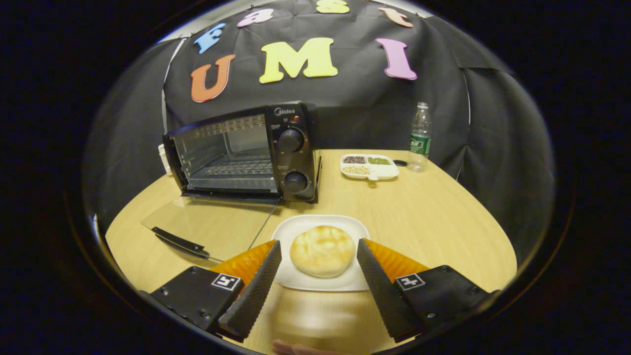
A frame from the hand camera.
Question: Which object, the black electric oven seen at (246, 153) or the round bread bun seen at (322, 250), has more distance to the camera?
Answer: black electric oven

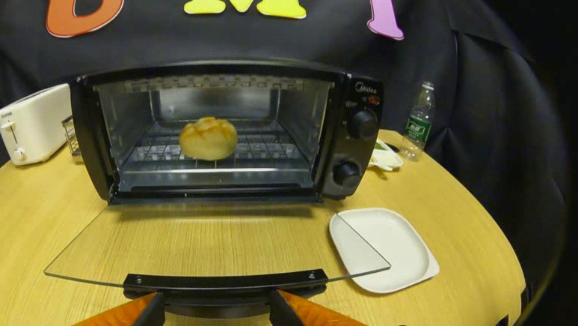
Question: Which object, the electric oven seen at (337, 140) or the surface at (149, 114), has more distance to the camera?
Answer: surface at (149, 114)

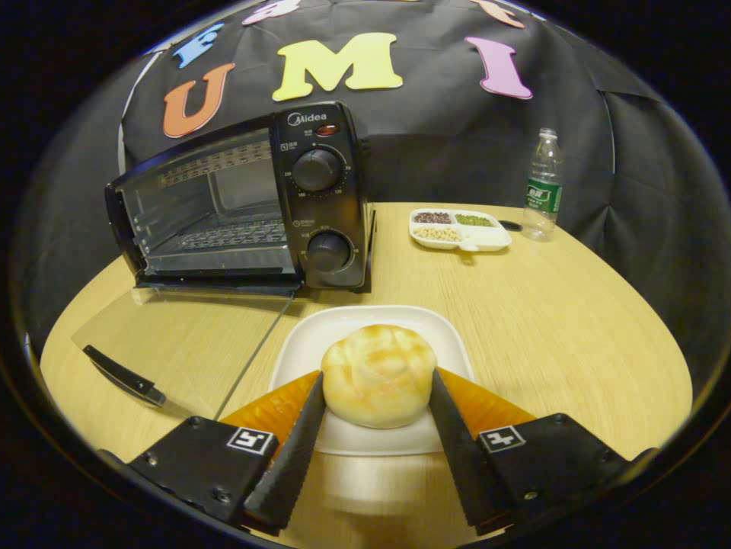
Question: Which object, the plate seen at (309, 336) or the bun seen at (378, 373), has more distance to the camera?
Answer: plate

